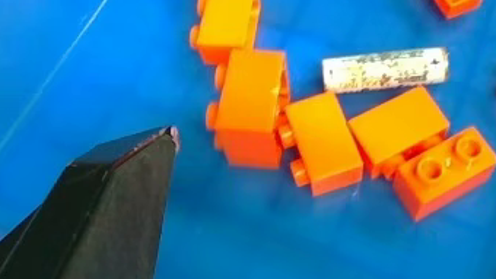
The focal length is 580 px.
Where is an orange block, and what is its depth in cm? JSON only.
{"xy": [314, 127], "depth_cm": 19.4}
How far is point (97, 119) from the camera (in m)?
0.213
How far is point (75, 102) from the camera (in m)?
0.216
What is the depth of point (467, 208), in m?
0.195
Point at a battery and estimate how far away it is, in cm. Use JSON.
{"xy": [412, 66], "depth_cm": 20.4}
